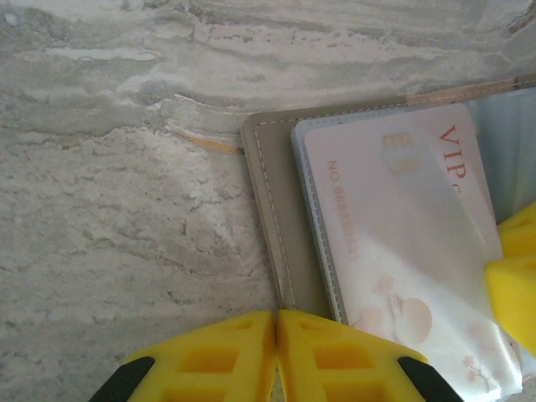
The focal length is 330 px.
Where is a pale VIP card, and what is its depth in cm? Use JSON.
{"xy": [410, 232], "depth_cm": 9.0}
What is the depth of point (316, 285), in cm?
9.5
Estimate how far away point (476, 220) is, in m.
0.10
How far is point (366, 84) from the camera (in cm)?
10.8
